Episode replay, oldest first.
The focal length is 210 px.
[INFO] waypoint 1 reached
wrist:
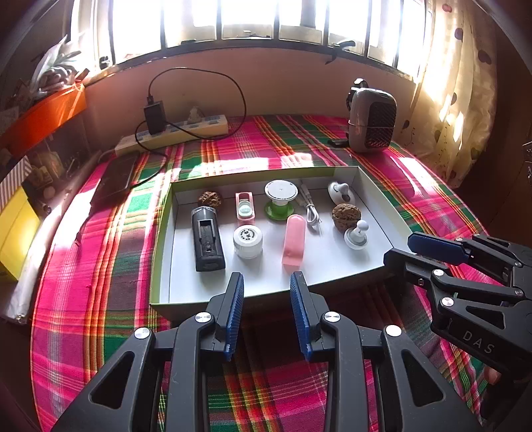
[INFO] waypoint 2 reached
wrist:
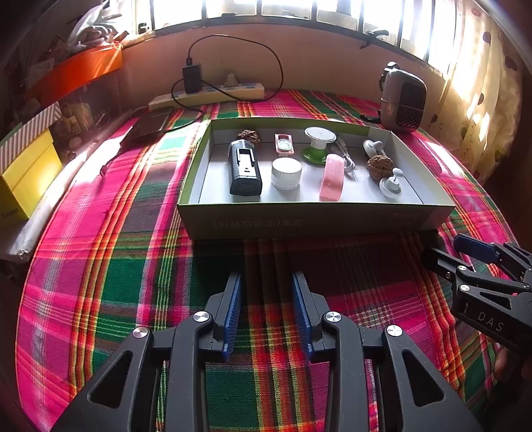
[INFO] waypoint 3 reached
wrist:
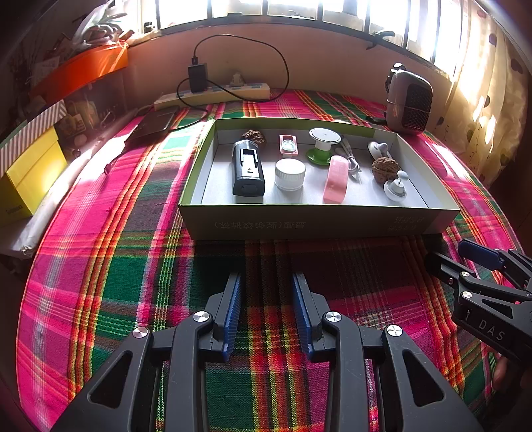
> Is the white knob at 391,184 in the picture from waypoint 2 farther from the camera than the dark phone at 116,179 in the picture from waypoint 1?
No.
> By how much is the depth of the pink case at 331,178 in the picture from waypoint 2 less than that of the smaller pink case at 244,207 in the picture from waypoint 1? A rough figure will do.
0.04 m.
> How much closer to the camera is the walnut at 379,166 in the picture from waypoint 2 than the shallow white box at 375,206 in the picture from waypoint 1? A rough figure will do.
0.04 m.
